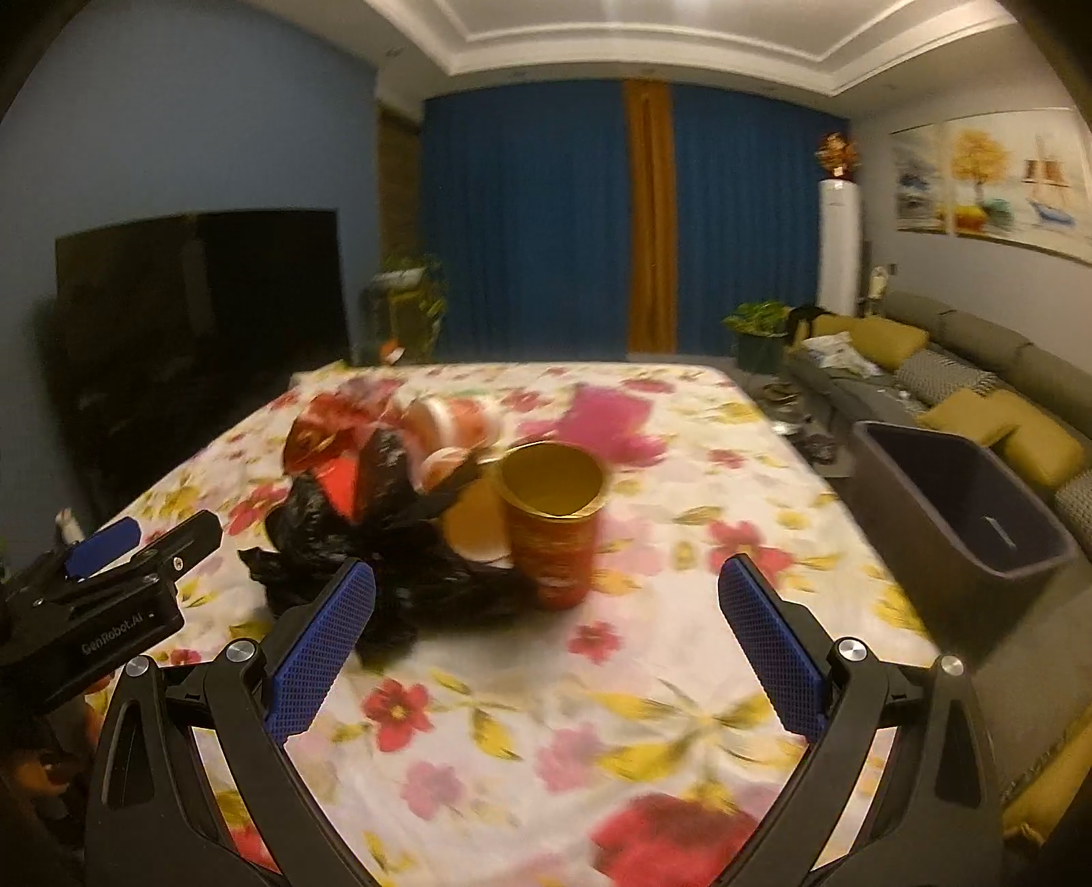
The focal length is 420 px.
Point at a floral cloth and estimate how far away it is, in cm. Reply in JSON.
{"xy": [608, 740], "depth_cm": 16.1}
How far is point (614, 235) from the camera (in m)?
2.94
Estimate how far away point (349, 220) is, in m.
1.98
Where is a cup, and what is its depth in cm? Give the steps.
Position in the image: (551, 484)
Edges: (534, 580), (557, 442)
Apparent span = sqrt((557 - 534)^2 + (580 - 442)^2) = 140 px
Actual span: about 8.4 cm
Depth = focal length * actual span / apparent span = 420 * 8.4 / 140 = 25.2 cm
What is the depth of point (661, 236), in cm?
288.1
